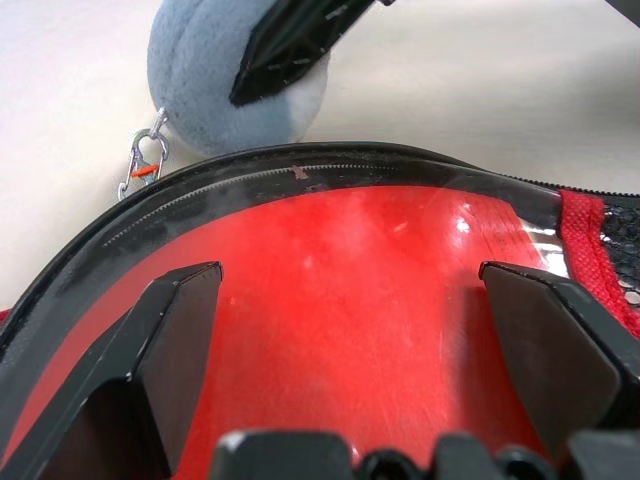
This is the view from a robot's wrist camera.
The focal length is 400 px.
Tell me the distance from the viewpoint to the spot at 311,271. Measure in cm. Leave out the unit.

11.8

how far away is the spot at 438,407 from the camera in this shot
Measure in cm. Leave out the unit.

9.1

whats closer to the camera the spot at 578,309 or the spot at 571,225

spot at 578,309

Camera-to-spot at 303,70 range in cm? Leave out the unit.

14.8

